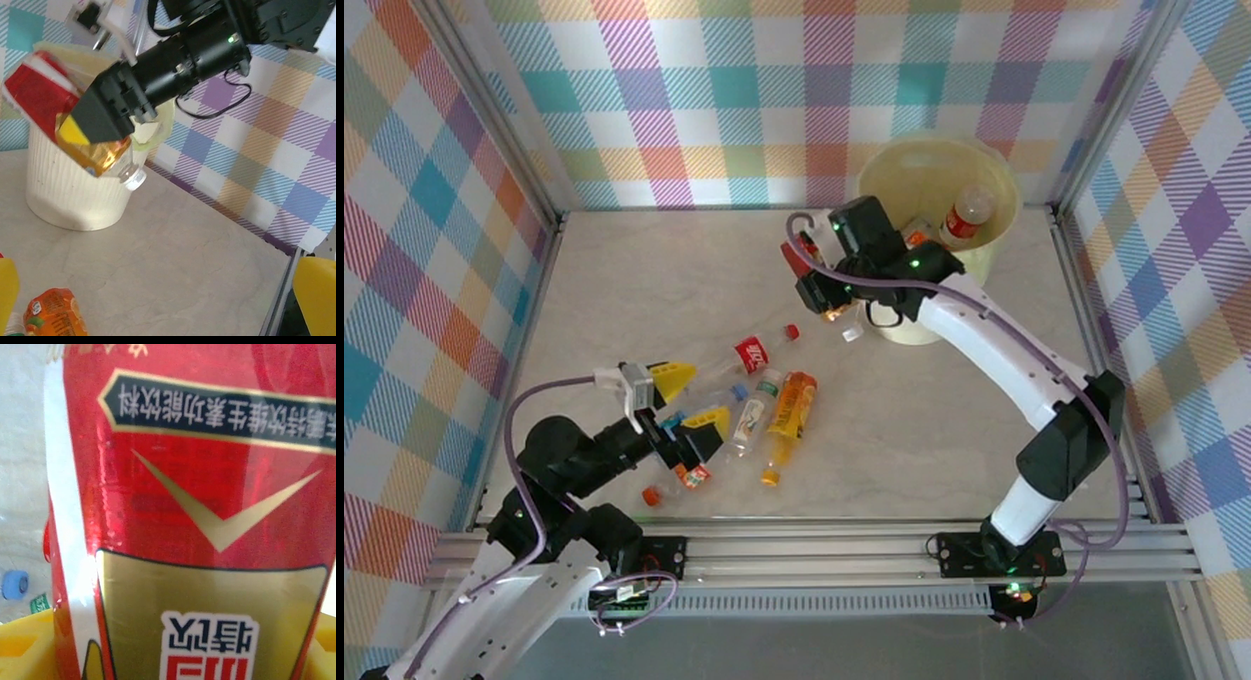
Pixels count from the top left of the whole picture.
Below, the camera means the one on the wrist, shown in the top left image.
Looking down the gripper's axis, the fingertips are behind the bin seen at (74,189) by 14.0 inches.
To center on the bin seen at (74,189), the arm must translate left.
